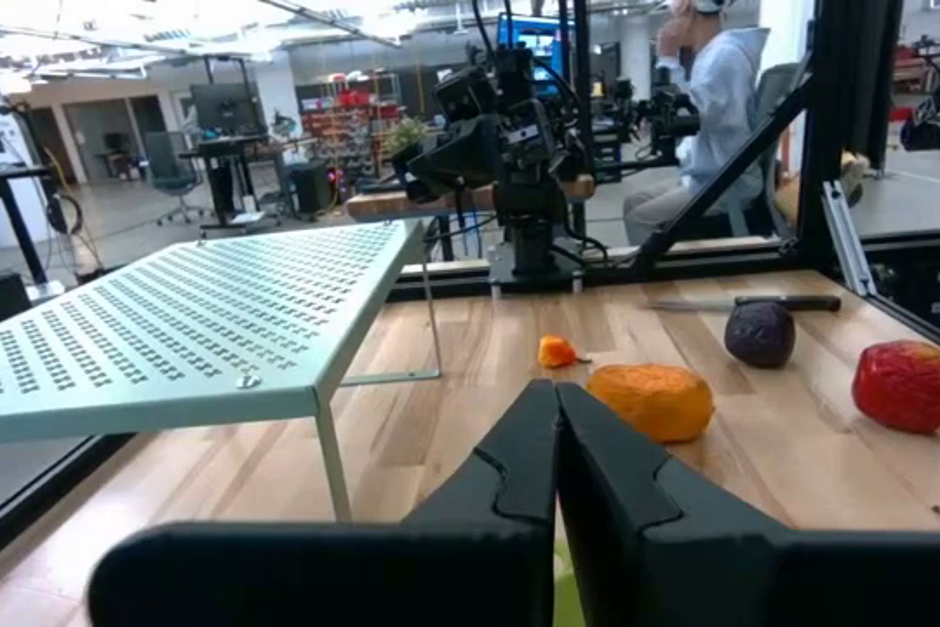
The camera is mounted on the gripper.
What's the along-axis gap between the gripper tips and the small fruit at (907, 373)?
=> about 0.246 metres
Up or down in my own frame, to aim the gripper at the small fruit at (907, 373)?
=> down
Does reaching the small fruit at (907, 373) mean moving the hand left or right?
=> right
